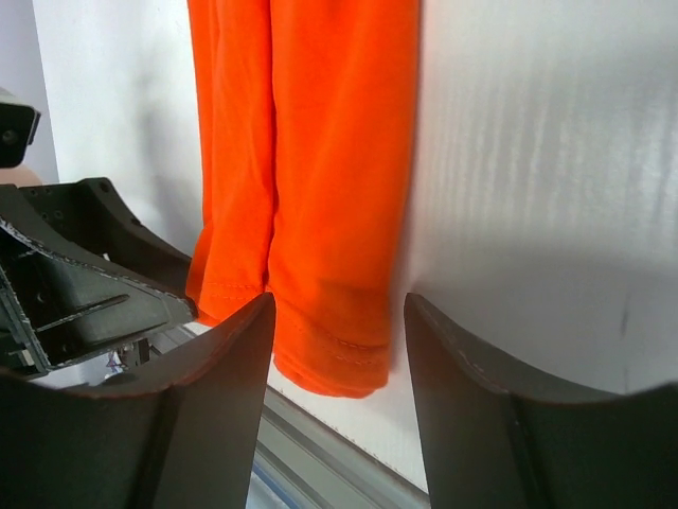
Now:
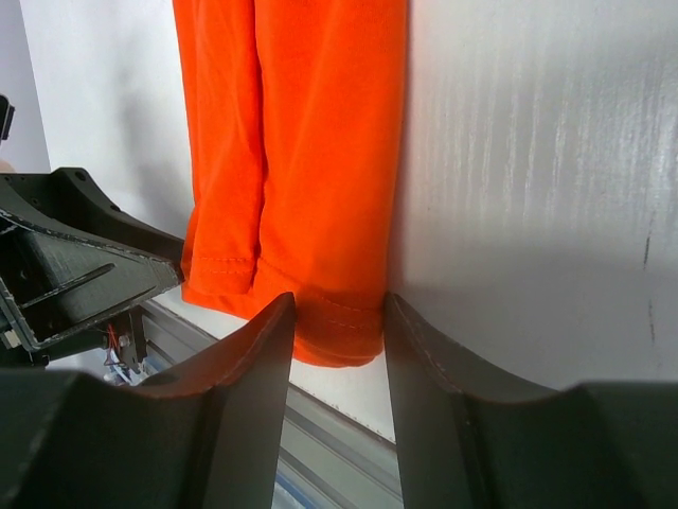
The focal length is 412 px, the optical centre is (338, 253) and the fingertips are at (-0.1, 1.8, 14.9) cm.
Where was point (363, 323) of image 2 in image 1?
[368, 359]
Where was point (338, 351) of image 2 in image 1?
[344, 383]
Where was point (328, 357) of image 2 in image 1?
[334, 388]
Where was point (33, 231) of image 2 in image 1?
[52, 258]
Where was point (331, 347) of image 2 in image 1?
[337, 378]
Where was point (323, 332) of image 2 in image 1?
[330, 365]
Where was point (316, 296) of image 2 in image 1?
[323, 332]
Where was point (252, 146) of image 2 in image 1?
[265, 182]
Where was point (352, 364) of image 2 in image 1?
[356, 395]
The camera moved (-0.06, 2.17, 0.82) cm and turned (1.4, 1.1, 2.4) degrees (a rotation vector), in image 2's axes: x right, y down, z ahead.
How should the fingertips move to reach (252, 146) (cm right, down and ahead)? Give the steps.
Match in image 1: (265, 182)
Lens distortion: small
Corrected for the turn = (265, 182) rotated by (-1.4, -1.1, -2.4) degrees = (254, 195)
Disparity in y = 195 - 146 = 49 px
Pixels from centre = 195 - 253 = -58 px
Depth = (focal length · move down - pixels from centre · move ahead) / disparity = (412 · 2.17 - (-58) · 0.82) / 49 = (894.04 - (-47.56)) / 49 = 941.6 / 49 = 19.2 cm
Right of the camera = (x - centre x) · depth / focal length = (252 - 338) · 19.2 / 412 = -4.0 cm
Down from the camera = (y - centre y) · depth / focal length = (146 - 253) · 19.2 / 412 = -5.0 cm
Offset = (right, down, depth) - fingertips = (-4.0, -5.0, 19.2) - (-0.1, 1.8, 14.9) = (-3.9, -6.8, 4.3) cm
Between the fingers? no
